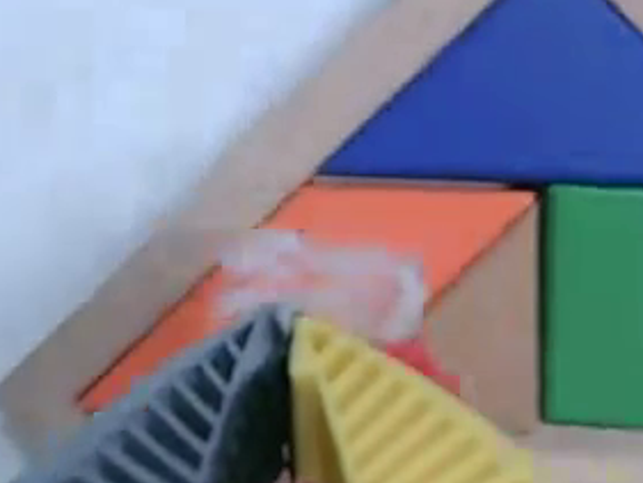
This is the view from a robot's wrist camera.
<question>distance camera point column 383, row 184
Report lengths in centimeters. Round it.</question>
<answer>15 cm</answer>
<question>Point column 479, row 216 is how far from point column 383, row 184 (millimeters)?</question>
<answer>15 mm</answer>
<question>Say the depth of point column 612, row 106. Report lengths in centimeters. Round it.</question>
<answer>14 cm</answer>
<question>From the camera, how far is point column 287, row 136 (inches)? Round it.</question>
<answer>6 in</answer>
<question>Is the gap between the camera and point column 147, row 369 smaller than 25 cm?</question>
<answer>yep</answer>
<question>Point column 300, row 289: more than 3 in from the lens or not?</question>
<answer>yep</answer>
